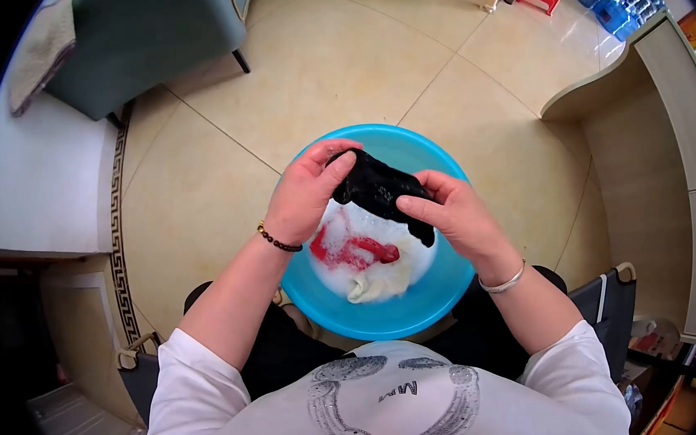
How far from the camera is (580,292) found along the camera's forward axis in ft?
1.414

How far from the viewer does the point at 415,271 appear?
505 millimetres

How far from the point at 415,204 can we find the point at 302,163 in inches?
4.85

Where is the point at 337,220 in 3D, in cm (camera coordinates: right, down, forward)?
(-2.2, 0.7, 51.6)

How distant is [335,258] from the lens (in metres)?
0.498

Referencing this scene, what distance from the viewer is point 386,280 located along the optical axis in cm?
50.5

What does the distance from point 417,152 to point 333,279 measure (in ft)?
0.943

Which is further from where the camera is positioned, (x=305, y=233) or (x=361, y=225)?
(x=361, y=225)

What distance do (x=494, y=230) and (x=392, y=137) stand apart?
25.3cm

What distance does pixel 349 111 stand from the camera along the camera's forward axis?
2.626ft

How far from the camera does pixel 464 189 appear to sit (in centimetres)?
24.5

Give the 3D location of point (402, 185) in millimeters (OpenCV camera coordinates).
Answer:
(54, -32, 250)

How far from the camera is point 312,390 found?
0.228 m

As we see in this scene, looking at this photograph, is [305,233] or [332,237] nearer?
[305,233]

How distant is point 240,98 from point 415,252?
807 millimetres

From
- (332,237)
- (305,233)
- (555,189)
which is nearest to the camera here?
(305,233)

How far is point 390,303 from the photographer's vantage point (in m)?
0.476

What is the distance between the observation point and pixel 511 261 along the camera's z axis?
0.222 metres

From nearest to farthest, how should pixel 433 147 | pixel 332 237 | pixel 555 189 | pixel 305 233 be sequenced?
pixel 305 233
pixel 433 147
pixel 332 237
pixel 555 189

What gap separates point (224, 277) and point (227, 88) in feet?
2.876

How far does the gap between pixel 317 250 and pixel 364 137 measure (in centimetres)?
23.7

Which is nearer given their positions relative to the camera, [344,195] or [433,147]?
[344,195]

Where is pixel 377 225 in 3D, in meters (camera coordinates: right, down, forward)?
(0.059, 0.016, 0.512)
